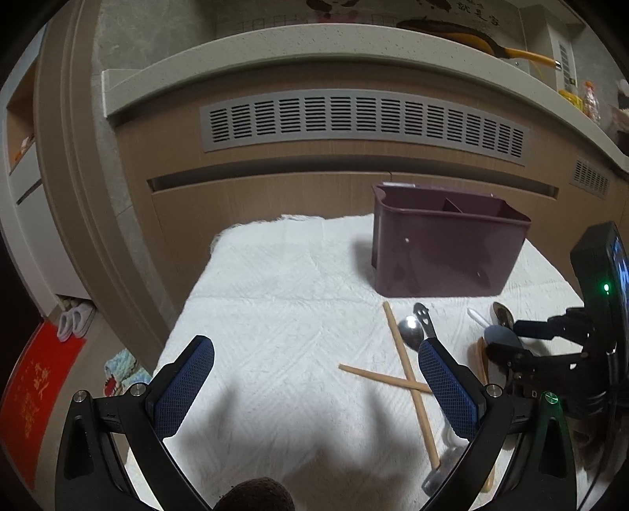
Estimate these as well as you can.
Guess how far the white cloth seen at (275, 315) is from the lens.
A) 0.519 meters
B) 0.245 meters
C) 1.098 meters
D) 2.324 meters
B) 0.245 meters
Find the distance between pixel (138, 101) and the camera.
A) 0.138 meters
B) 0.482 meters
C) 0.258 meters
C) 0.258 meters
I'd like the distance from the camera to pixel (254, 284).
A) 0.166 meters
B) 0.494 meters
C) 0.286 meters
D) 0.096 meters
C) 0.286 meters
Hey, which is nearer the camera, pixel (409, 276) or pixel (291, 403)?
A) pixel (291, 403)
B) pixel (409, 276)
A) pixel (291, 403)
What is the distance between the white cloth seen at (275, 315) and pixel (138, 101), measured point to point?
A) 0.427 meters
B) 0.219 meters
A) 0.427 meters
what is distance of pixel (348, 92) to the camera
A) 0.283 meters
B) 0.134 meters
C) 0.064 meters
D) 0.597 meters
A) 0.283 meters
